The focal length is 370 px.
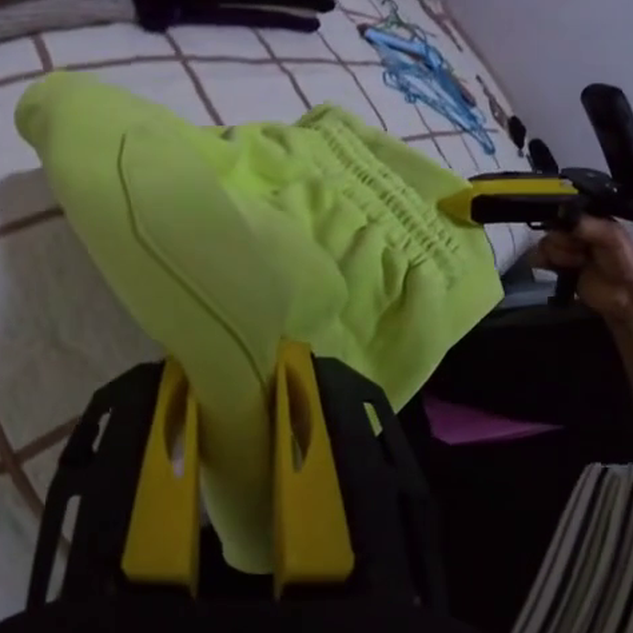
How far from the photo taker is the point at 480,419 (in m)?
0.832

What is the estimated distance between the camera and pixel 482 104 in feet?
3.884

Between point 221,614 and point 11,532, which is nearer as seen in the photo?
point 221,614

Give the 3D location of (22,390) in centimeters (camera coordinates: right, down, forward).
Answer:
(-25.9, 6.3, 25.8)

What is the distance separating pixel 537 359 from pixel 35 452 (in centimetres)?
80.8

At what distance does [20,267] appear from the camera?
0.278 meters

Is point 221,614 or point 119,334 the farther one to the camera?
point 119,334

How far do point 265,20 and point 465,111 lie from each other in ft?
2.331

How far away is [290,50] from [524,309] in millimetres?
676

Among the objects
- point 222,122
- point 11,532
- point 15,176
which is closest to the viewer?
point 11,532

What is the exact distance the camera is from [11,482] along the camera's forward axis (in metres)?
0.231

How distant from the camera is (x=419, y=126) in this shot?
2.678ft

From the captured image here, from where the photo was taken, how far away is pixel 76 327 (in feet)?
0.993

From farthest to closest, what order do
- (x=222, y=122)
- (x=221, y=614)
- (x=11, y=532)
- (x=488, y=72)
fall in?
(x=488, y=72)
(x=222, y=122)
(x=11, y=532)
(x=221, y=614)

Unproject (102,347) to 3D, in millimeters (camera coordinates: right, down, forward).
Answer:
(-202, 27, 314)

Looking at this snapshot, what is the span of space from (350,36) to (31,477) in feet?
3.345

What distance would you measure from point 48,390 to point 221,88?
1.536 feet

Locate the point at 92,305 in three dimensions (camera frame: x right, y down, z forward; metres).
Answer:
(-0.214, -0.015, 0.317)

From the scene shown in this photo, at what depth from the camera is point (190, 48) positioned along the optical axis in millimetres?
470

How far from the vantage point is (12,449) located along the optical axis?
0.786 ft

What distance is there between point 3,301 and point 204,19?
0.535 m

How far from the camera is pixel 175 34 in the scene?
46.0 centimetres
